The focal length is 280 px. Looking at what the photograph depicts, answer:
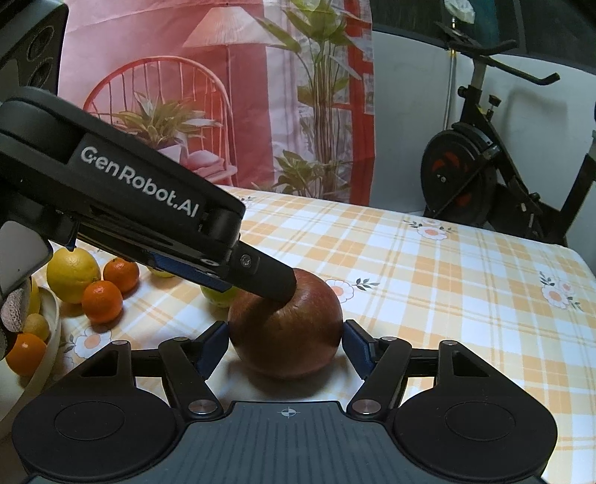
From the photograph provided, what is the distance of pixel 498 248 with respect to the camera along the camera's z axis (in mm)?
261

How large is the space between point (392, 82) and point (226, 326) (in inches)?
55.99

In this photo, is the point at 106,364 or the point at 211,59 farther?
the point at 211,59

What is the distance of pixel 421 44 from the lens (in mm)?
960

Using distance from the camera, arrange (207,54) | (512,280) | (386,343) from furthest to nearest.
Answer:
(207,54)
(512,280)
(386,343)

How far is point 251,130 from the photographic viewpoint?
709 mm

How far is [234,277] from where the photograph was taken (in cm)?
10.8

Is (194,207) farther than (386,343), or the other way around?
(386,343)

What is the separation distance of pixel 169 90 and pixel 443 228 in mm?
665

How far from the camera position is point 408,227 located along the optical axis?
312mm

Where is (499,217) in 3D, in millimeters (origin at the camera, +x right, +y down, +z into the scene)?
(850, -168, 850)

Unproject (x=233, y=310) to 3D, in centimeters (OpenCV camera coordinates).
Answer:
(-2.6, 2.5, 13.6)

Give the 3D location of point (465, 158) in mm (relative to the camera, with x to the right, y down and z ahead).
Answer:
(739, -418, 908)

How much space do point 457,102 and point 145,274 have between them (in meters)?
1.615

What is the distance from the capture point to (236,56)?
1.885ft

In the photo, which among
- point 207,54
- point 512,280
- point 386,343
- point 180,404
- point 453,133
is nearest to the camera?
point 180,404

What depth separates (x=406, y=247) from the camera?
274mm

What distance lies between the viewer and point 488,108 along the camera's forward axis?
0.759 metres

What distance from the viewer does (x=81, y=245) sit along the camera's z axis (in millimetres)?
330

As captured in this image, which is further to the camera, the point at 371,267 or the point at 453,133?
the point at 453,133

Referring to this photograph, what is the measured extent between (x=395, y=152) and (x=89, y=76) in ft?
4.376

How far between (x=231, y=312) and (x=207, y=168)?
661 millimetres

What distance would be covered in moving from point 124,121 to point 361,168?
2.505 feet
